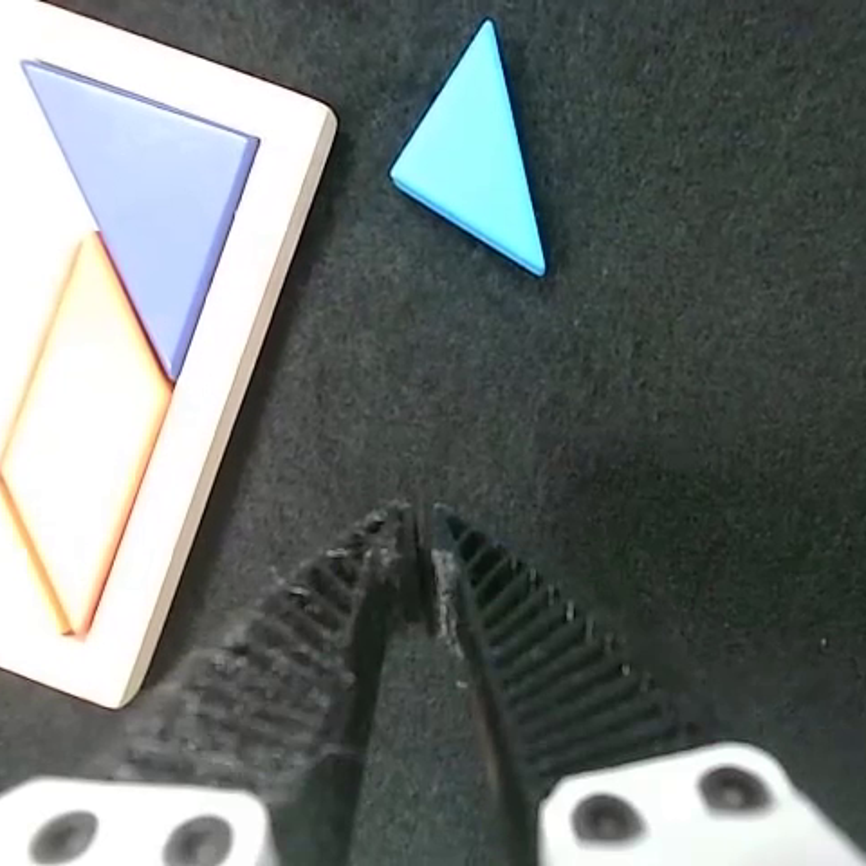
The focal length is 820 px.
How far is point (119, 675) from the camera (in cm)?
15.8
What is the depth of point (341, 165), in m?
0.160
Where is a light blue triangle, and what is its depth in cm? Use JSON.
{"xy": [475, 156], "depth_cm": 15.2}
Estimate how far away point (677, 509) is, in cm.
15.9
